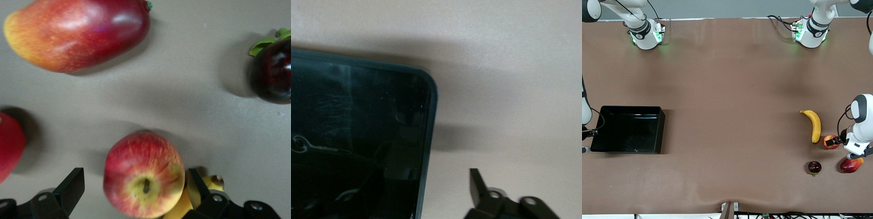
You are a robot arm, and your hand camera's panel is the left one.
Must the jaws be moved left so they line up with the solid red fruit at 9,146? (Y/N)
Y.
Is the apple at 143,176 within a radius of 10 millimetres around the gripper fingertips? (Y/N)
N.
